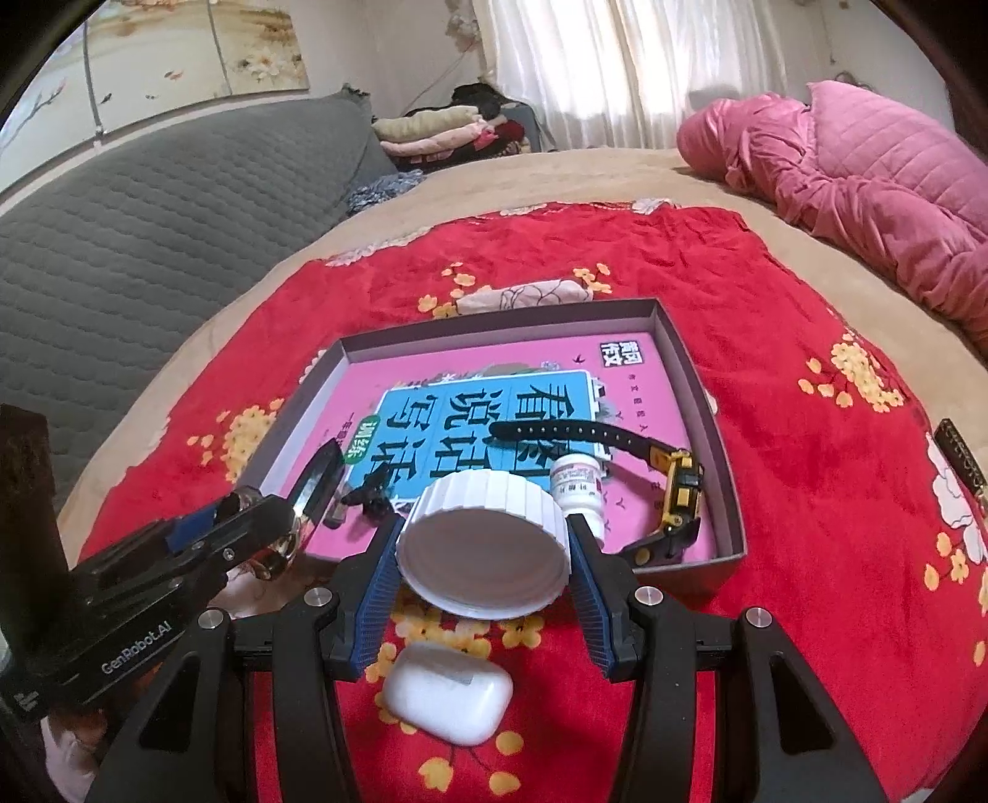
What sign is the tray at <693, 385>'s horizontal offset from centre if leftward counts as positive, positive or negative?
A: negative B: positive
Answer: A
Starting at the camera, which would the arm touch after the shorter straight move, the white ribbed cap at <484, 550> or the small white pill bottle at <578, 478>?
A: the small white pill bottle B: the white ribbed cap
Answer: B
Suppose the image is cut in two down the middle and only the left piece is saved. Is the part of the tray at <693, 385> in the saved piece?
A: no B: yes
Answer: A
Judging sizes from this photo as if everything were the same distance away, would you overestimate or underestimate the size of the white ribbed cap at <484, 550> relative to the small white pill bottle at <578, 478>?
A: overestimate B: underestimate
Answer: A
